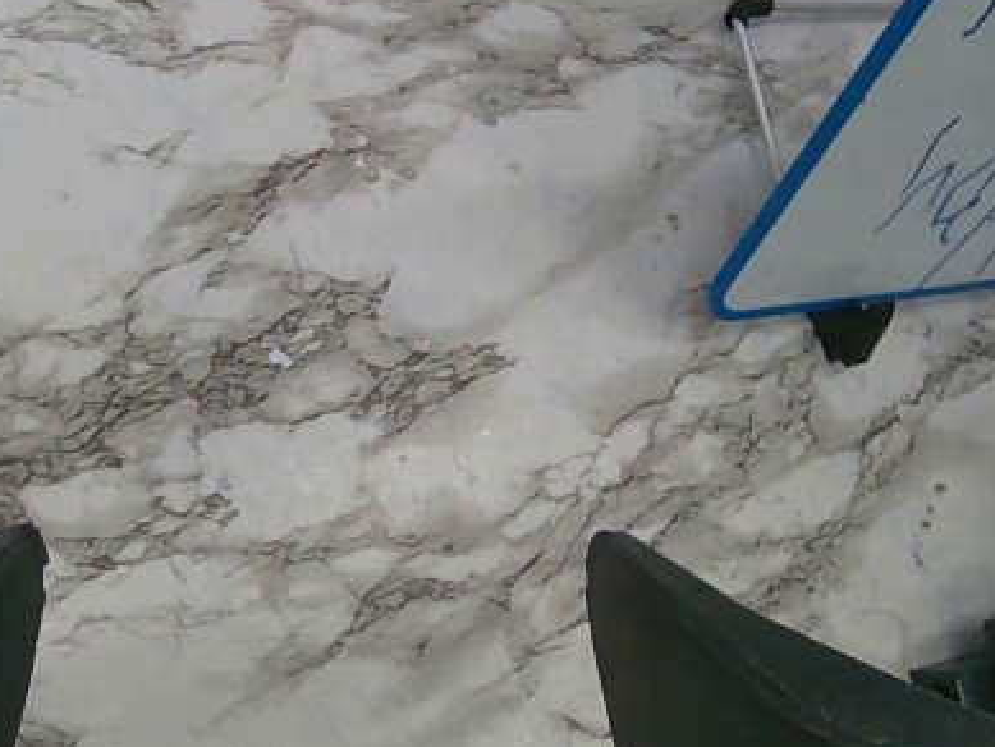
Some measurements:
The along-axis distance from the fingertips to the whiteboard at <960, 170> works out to 8.7 inches.
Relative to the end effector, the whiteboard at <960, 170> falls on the right.
